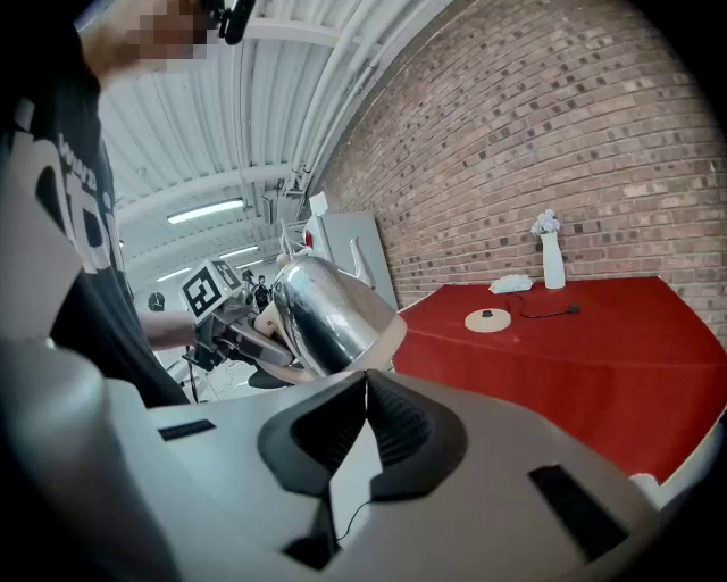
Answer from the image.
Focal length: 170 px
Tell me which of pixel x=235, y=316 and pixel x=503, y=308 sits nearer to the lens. pixel x=235, y=316
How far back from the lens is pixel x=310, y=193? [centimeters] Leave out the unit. 295.6
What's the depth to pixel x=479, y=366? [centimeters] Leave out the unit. 43.0
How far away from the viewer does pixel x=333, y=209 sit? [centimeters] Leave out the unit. 235.3
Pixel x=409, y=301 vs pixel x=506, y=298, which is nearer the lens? pixel x=506, y=298
